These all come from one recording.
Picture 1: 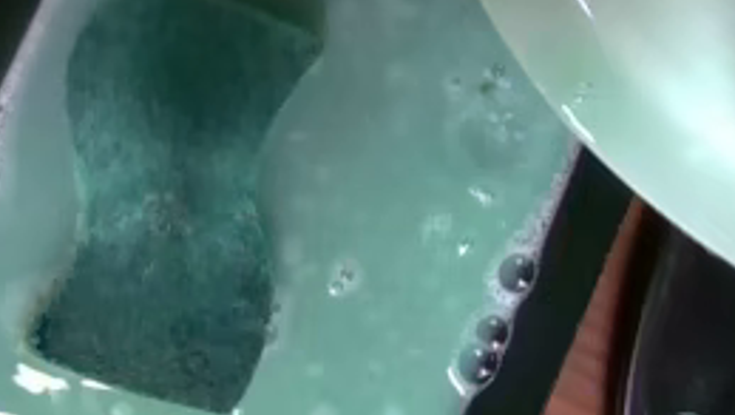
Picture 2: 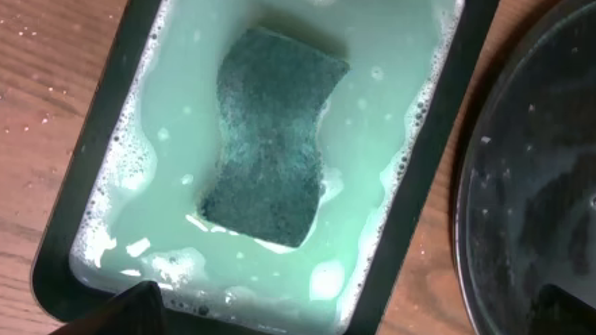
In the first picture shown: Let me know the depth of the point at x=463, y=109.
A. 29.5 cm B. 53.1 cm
A. 29.5 cm
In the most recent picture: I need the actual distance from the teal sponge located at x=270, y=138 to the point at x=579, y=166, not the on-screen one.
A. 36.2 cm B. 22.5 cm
B. 22.5 cm
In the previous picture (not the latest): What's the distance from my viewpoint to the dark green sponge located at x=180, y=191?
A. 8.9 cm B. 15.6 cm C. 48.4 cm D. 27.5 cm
D. 27.5 cm
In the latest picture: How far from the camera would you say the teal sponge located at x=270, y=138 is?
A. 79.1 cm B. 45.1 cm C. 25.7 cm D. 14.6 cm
C. 25.7 cm
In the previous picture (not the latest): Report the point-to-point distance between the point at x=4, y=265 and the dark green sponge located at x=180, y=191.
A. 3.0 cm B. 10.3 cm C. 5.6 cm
C. 5.6 cm
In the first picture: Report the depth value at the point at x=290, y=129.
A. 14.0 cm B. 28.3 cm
B. 28.3 cm
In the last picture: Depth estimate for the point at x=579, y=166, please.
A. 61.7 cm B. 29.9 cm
B. 29.9 cm
